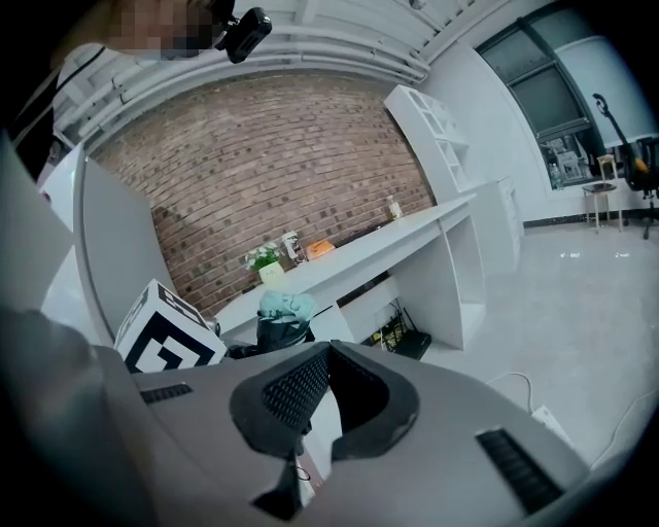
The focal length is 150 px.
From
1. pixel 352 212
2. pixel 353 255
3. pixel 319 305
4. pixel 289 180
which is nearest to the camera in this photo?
pixel 319 305

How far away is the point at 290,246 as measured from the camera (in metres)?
0.781

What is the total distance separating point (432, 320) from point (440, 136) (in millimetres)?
1482

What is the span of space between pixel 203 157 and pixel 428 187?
6.034ft

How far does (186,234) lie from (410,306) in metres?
1.351

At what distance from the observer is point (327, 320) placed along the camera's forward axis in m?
0.360

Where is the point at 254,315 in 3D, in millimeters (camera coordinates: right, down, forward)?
(-133, 91, 250)

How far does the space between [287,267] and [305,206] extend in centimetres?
37.9

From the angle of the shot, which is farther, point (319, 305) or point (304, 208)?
point (304, 208)

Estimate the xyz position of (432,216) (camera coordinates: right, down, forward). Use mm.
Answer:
(335, -155, 443)

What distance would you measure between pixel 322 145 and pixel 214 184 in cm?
74.7

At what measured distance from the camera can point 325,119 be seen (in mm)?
934

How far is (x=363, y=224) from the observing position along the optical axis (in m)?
1.026

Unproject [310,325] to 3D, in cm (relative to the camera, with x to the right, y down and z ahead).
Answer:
(-4.6, 14.3, 34.4)

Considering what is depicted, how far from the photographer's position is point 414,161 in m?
1.224

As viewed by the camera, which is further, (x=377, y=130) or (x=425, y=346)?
(x=377, y=130)

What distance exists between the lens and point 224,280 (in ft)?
2.456

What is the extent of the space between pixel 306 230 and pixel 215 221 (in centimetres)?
52.1

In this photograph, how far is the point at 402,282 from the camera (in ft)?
2.767

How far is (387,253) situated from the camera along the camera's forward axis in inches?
16.98

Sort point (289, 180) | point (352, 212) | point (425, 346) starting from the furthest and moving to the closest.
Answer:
point (352, 212)
point (289, 180)
point (425, 346)

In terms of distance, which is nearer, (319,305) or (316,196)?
(319,305)

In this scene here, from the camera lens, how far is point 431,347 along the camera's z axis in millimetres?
729
